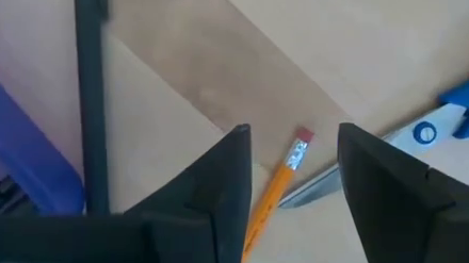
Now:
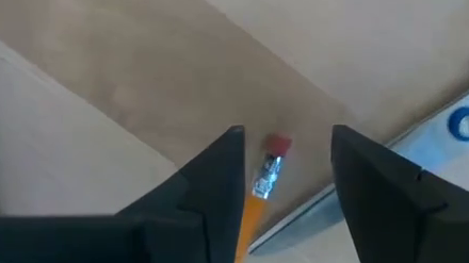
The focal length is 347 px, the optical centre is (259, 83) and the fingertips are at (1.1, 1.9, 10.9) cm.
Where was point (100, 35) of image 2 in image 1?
[196, 52]
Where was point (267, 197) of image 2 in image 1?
[295, 169]
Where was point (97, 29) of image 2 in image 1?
[194, 48]
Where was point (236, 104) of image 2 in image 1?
[277, 105]
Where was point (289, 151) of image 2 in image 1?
[312, 140]
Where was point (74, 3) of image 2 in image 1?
[182, 31]
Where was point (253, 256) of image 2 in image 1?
[281, 208]
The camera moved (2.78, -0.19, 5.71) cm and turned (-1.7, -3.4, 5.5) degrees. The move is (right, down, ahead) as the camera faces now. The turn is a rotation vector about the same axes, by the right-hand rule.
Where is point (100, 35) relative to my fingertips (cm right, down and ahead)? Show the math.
Same point in image 1: (196, 52)
Lens distortion: small
Without the rotation = (196, 52) rotated by (1.7, 3.4, -5.5) degrees = (214, 47)
Parallax in x = 214 - 100 = 114 px
Pixels from centre = 214 - 259 = -45 px
Depth = (focal length × move right - pixels from centre × move ahead) / parallax = (347 × 2.78 - (-45) × 5.71) / 114 = (964.66 - (-256.95)) / 114 = 1221.61 / 114 = 10.7 cm
Right of the camera = (x - centre x) × depth / focal length = (100 - 259) × 10.7 / 347 = -4.9 cm
Down from the camera = (y - centre y) × depth / focal length = (35 - 83) × 10.7 / 347 = -1.5 cm
Offset = (right, down, depth) - fingertips = (-4.9, -1.5, 10.7) - (1.1, 1.9, 10.9) = (-6.0, -3.4, -0.2) cm
Is that point where the fingertips would close? no
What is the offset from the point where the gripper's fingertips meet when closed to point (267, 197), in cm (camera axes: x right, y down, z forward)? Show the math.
Same point in image 1: (295, 169)
Lens distortion: small
Without the rotation = (295, 169) rotated by (1.7, 3.4, -5.5) degrees = (323, 154)
Parallax in x = 323 - 267 = 56 px
Pixels from centre = 323 - 259 = 64 px
Depth = (focal length × move right - pixels from centre × move ahead) / parallax = (347 × 2.78 - 64 × 5.71) / 56 = (964.66 - 365.44) / 56 = 599.22 / 56 = 10.7 cm
Right of the camera = (x - centre x) × depth / focal length = (267 - 259) × 10.7 / 347 = 0.2 cm
Down from the camera = (y - centre y) × depth / focal length = (197 - 83) × 10.7 / 347 = 3.5 cm
Offset = (right, down, depth) - fingertips = (0.2, 3.5, 10.7) - (1.1, 1.9, 10.9) = (-0.9, 1.6, -0.2) cm
Is that point where the fingertips would close? maybe
